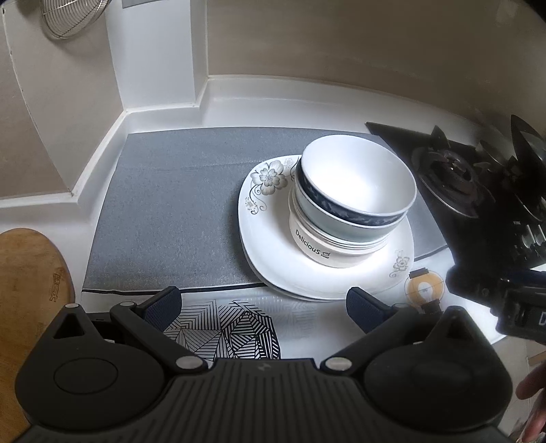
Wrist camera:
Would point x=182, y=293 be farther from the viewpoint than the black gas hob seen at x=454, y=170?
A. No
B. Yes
A. No
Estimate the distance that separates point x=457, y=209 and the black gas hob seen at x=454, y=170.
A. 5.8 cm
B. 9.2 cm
B. 9.2 cm
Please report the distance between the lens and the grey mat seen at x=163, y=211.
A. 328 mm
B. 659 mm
A. 328 mm
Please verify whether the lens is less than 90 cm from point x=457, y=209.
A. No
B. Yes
B. Yes
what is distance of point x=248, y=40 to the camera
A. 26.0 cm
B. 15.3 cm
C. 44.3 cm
C. 44.3 cm
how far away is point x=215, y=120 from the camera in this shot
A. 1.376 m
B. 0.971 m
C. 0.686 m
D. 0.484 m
D. 0.484 m
